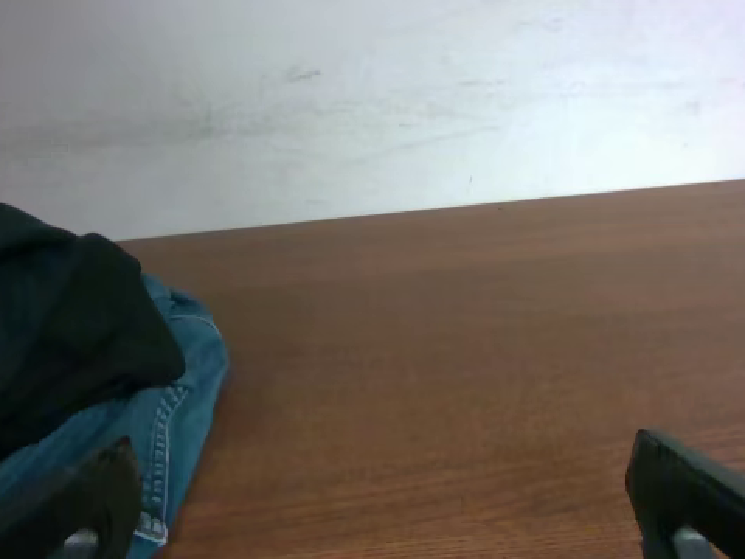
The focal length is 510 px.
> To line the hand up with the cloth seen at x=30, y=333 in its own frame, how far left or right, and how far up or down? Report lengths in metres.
0.160 m left and 0.047 m down
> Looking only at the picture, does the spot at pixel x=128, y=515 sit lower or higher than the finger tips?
lower
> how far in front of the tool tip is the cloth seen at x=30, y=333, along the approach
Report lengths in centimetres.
roughly 11.9 cm
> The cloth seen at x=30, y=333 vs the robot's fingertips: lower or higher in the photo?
higher
